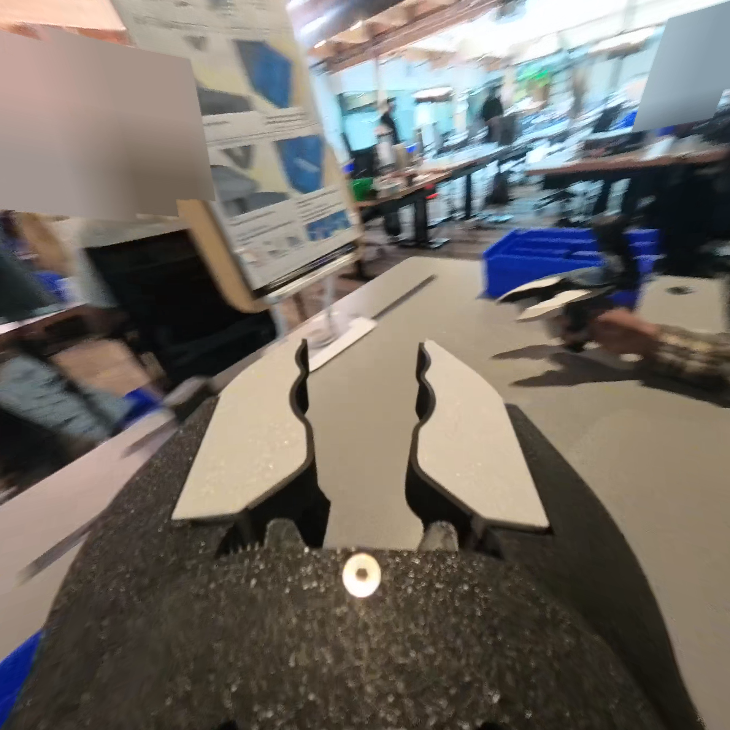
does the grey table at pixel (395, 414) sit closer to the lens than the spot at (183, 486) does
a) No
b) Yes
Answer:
a
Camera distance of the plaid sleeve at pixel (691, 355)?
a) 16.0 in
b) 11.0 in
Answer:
a
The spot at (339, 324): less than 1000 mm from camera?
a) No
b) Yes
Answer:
b
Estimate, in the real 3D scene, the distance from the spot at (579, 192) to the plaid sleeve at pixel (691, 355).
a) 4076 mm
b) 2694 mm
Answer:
a
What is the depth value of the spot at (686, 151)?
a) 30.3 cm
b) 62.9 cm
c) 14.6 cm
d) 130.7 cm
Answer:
d
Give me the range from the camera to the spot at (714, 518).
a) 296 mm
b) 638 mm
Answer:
a
